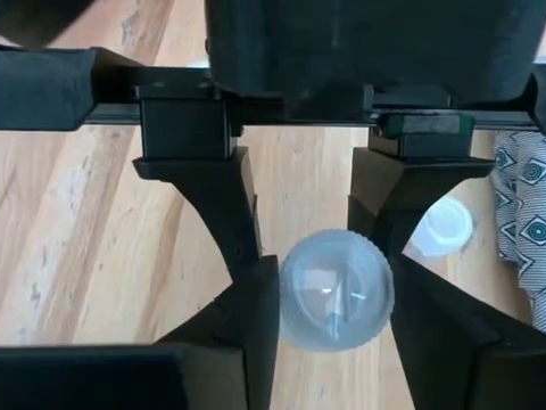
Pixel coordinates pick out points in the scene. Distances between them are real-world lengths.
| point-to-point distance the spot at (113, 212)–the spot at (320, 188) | 145 mm. |
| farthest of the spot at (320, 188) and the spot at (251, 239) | The spot at (320, 188). |
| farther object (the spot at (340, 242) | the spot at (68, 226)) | The spot at (68, 226). |
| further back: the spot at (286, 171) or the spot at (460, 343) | The spot at (286, 171). |
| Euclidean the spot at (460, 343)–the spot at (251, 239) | 67 mm. |
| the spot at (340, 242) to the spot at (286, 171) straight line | 179 mm. |
